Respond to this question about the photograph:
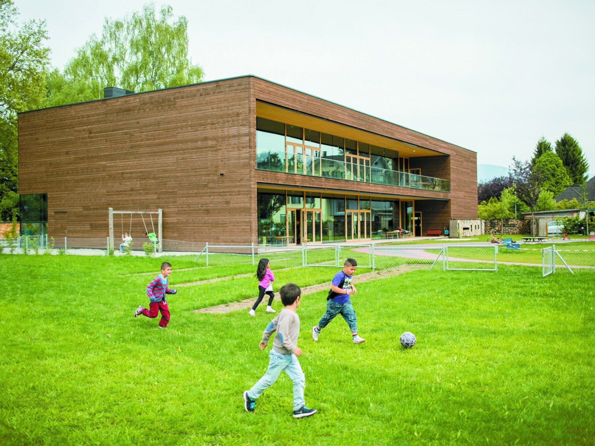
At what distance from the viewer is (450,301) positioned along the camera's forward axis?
34.6ft

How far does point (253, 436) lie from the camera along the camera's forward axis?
4270 millimetres

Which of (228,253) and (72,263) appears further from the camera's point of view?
(228,253)

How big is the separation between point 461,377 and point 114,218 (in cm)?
2499

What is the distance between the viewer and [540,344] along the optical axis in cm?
718

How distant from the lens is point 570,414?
4703 millimetres

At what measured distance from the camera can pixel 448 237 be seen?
135ft

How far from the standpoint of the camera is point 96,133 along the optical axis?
27.7 meters

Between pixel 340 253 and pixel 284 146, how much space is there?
10.1m

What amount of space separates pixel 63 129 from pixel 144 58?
50.0ft

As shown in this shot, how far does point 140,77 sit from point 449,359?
41.9m

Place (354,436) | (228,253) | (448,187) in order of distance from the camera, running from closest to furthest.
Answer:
1. (354,436)
2. (228,253)
3. (448,187)

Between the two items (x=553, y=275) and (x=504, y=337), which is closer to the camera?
(x=504, y=337)

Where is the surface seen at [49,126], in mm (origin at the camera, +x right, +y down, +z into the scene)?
(-15760, -6109, 29453)

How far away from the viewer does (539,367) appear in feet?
20.0

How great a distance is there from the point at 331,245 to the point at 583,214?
112 feet

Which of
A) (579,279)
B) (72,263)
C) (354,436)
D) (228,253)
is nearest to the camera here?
(354,436)

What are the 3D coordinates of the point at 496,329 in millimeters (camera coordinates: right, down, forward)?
(3495, 1878, 8141)

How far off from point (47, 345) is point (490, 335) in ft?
23.5

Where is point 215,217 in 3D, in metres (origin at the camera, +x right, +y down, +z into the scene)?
(-4.26, -0.29, 24.09)

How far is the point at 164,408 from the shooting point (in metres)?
4.83

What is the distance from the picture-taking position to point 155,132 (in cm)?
2581

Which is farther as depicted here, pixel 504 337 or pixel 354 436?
pixel 504 337
